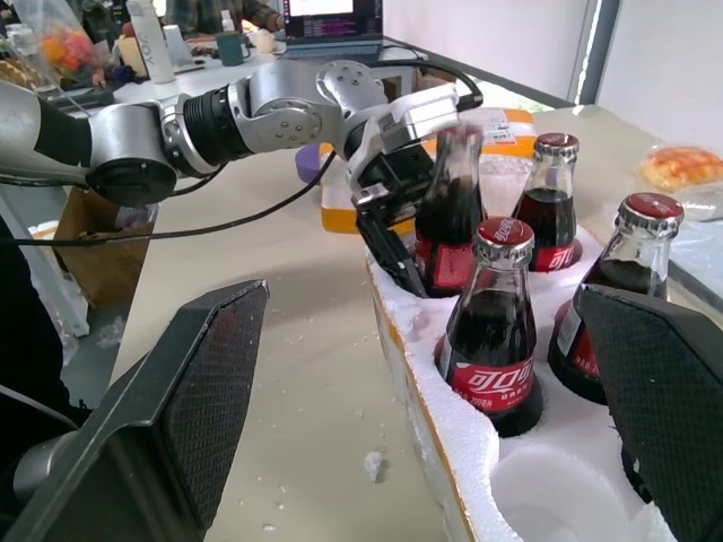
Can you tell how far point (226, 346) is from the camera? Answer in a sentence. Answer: Along the camera's viewing axis, point (226, 346) is 7.6cm out.
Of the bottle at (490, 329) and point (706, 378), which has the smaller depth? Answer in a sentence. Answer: From the camera's viewpoint, the closer of the bottle at (490, 329) and point (706, 378) is point (706, 378).
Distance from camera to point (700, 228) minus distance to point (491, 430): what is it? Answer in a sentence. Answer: Behind point (491, 430), at a greater camera distance, sits point (700, 228), by 23.9cm.
